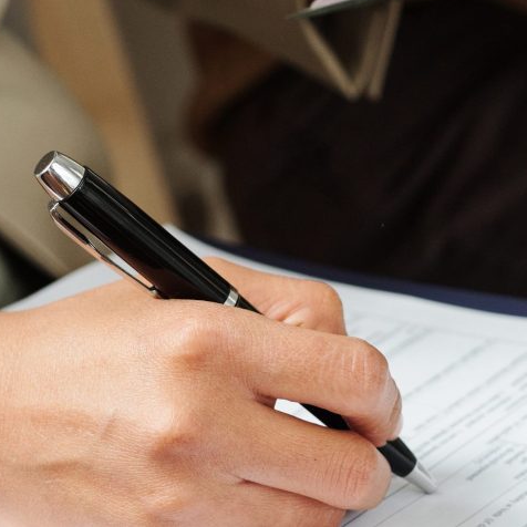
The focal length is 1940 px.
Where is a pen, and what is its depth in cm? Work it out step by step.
Pixel: (162, 266)
Edge pixels: (38, 164), (435, 488)
Span in pixels = √((435 − 38)² + (488 − 164)²) = 512 px
True span ≈ 12.8 cm
Distance from the camera = focal length × true span ÷ span in pixels = 1940 × 12.8 ÷ 512 = 48.5 cm
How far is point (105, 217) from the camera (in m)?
0.477
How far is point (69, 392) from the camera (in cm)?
47.8
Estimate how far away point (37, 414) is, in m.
0.481
